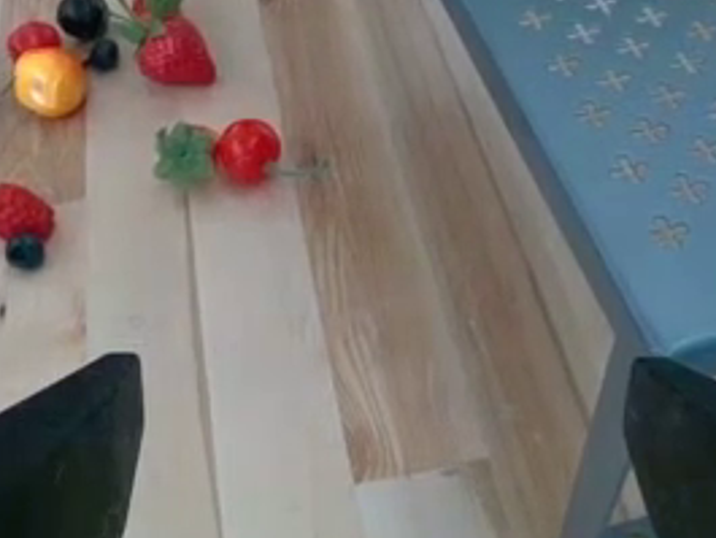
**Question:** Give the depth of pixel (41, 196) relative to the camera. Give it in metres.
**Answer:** 0.363

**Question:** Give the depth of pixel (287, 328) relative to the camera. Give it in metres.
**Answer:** 0.316

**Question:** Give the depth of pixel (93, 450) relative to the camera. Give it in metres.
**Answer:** 0.088

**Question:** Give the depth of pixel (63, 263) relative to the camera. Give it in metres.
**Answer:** 0.342

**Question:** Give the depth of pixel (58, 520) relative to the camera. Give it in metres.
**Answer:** 0.080

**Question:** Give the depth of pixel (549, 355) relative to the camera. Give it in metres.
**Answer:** 0.302

